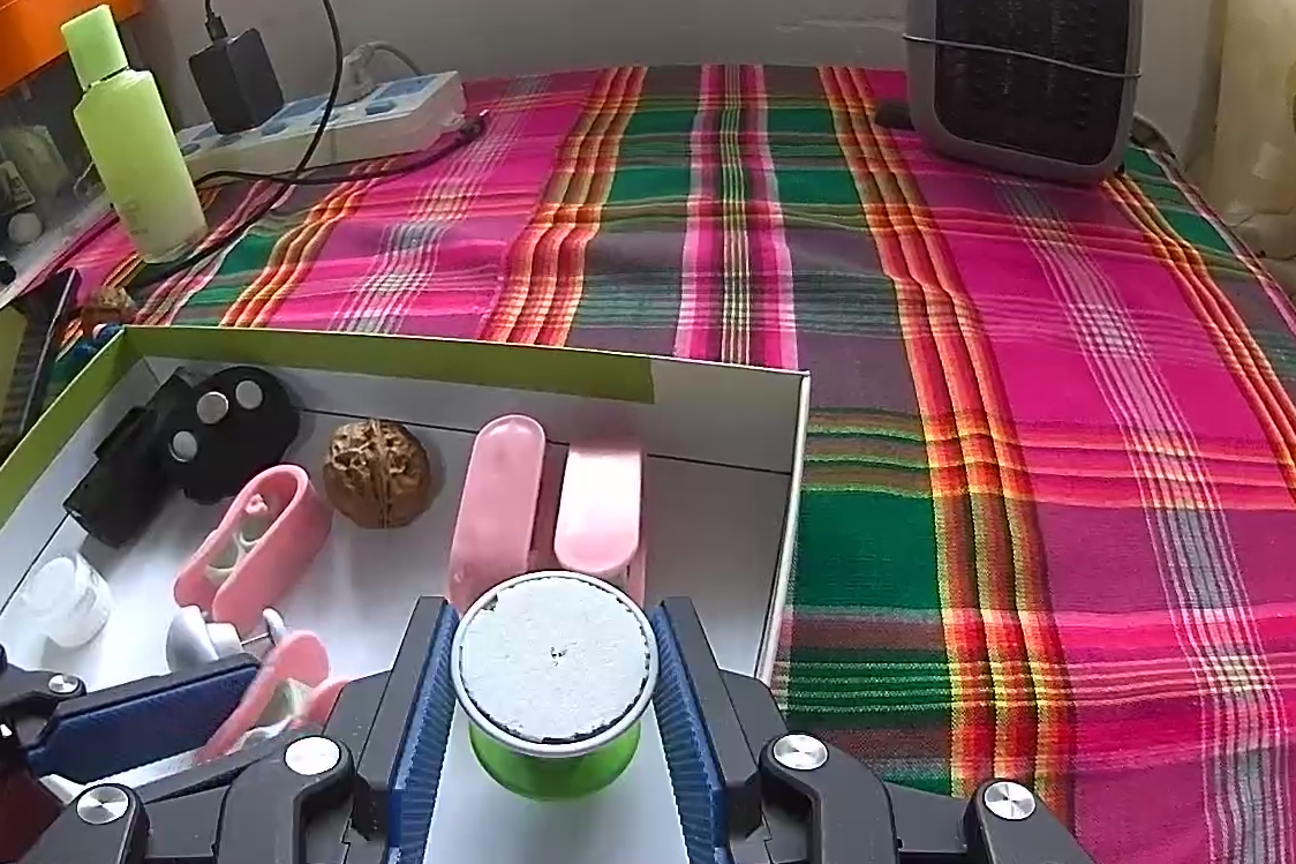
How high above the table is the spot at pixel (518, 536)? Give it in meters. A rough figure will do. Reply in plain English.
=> Its height is 0.02 m.
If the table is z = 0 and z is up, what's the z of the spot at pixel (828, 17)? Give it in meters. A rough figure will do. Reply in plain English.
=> Its height is 0.02 m.
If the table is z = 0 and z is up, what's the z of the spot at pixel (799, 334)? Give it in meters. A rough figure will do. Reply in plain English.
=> Its height is 0.00 m.
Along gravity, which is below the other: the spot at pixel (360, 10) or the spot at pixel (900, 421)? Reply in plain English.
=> The spot at pixel (900, 421) is lower.
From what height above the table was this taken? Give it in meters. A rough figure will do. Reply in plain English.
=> It's 0.14 m up.
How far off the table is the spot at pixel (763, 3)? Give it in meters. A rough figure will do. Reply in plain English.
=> Its height is 0.03 m.
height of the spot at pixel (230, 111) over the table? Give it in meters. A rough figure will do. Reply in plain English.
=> It's 0.04 m up.
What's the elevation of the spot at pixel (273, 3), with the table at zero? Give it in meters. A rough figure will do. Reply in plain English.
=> Its height is 0.09 m.
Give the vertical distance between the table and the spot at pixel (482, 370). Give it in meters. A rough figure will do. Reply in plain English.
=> It's 0.03 m up.
